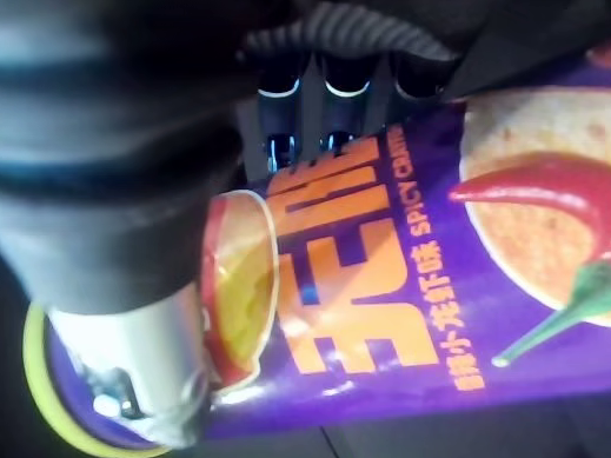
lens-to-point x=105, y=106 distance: 3.8 centimetres
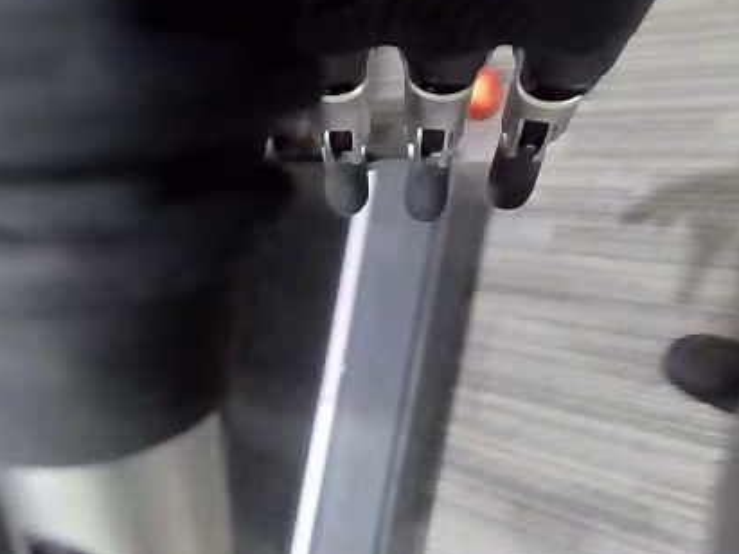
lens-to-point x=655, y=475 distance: 56.8 centimetres
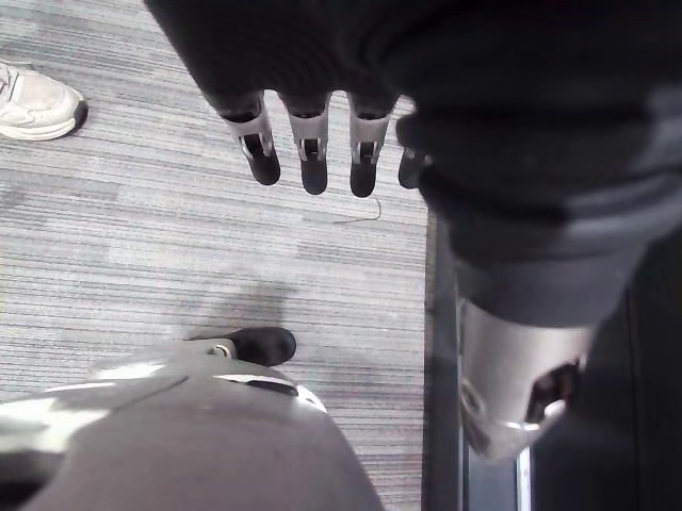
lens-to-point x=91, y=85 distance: 56.7 centimetres
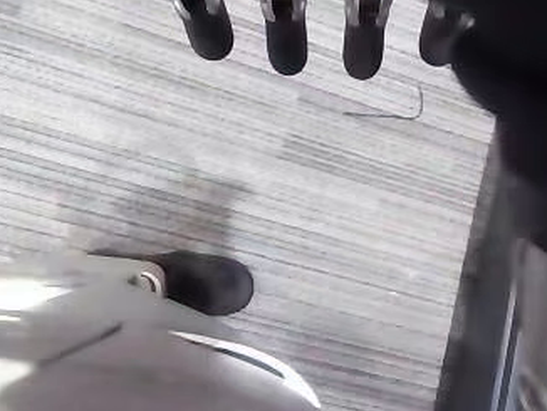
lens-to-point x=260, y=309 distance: 56.6 centimetres
